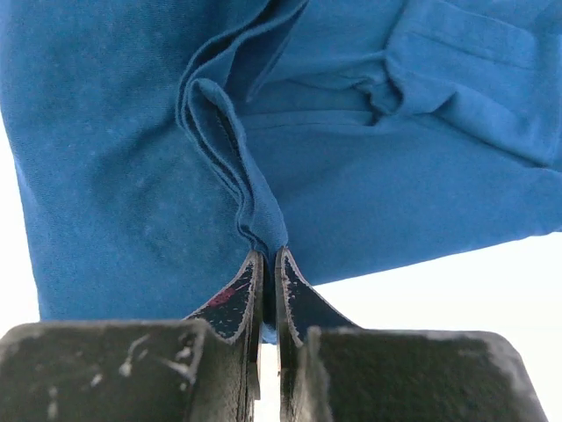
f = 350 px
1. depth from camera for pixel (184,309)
0.170 metres
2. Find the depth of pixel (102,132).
0.156 metres
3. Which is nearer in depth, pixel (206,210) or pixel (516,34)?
Pixel (206,210)
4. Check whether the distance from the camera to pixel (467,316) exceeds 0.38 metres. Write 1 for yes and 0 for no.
0
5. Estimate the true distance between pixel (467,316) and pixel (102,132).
0.291 metres
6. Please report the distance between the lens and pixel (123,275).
0.165 metres
